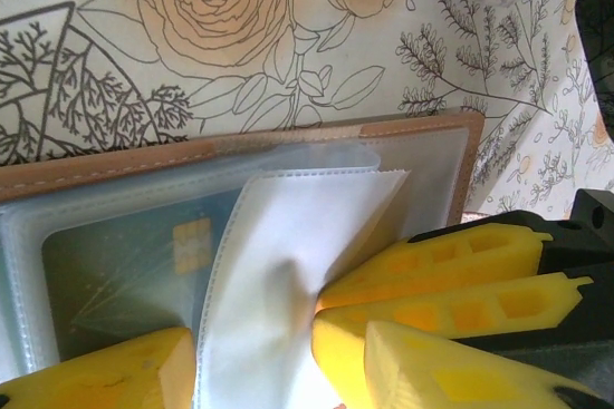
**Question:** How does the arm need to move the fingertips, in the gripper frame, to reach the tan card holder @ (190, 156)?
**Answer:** 0.019 m to the left, 0.038 m up, 0.015 m forward

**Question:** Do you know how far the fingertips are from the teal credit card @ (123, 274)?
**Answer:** About 0.036 m

